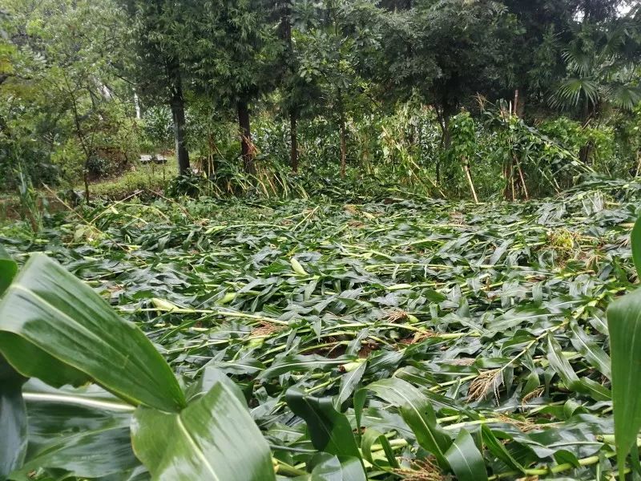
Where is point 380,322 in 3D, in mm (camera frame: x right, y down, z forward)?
(226, 307, 1639)

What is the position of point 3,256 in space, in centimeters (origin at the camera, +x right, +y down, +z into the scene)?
(-41, 2, 57)

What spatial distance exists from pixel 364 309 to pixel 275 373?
73 centimetres

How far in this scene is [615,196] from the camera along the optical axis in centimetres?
422

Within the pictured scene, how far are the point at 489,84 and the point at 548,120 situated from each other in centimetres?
117

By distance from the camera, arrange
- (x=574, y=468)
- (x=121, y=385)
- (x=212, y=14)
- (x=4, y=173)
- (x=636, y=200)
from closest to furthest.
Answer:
(x=121, y=385) < (x=574, y=468) < (x=636, y=200) < (x=4, y=173) < (x=212, y=14)

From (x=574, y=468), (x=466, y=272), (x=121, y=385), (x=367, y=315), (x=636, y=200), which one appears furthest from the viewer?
(x=636, y=200)

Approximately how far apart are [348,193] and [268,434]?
5.91m

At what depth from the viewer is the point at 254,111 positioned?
25.0ft

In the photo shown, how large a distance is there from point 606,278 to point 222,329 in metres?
1.58

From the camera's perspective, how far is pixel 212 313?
1871 mm

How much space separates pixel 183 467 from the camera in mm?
409

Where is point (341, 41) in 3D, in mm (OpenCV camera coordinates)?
(340, -3189, 7016)

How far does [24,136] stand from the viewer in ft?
17.2

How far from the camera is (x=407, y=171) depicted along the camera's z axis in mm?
6867

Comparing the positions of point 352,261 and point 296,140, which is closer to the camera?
point 352,261

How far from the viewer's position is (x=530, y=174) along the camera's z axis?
19.3 ft

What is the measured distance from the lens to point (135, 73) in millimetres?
6582

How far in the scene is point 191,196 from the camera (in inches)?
269

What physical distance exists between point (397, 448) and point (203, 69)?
20.8 ft

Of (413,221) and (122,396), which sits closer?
(122,396)

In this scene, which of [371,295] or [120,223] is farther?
[120,223]

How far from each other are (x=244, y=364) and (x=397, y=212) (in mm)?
4011
